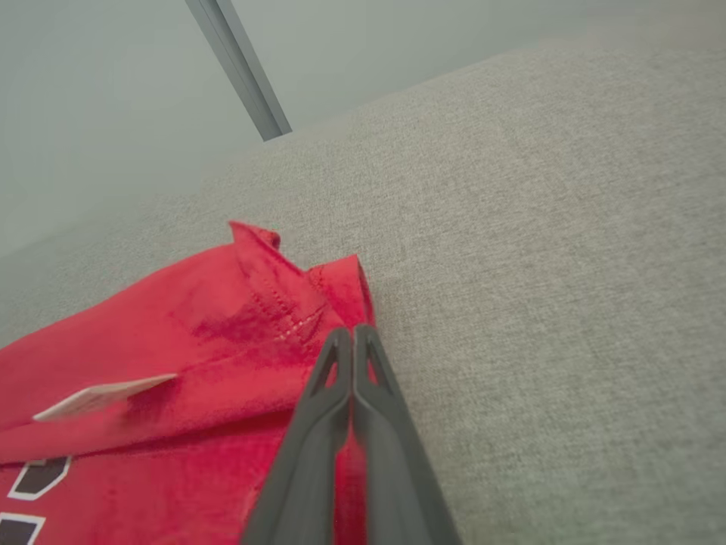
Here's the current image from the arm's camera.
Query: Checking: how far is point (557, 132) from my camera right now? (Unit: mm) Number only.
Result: 198
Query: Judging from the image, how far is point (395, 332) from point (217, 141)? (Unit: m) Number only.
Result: 0.64
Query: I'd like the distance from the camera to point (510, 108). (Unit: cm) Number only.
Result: 23
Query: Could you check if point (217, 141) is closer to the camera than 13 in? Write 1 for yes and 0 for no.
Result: 0
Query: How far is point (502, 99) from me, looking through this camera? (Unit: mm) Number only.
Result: 243
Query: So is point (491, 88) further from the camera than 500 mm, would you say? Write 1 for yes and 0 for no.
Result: 0
